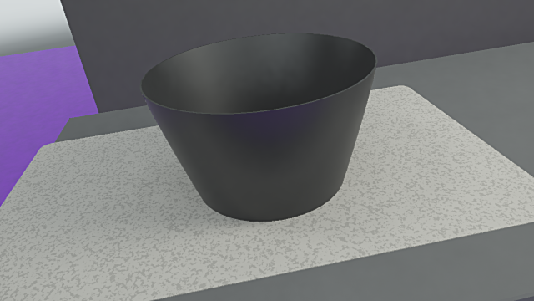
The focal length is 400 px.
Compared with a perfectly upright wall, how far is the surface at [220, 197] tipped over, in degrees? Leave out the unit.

15

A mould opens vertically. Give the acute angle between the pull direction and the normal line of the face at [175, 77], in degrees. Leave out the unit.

78

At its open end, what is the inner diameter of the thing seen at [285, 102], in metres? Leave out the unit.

0.240

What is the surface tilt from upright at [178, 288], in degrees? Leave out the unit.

90

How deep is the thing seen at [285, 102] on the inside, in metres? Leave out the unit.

0.129

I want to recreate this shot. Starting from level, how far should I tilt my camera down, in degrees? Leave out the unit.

30

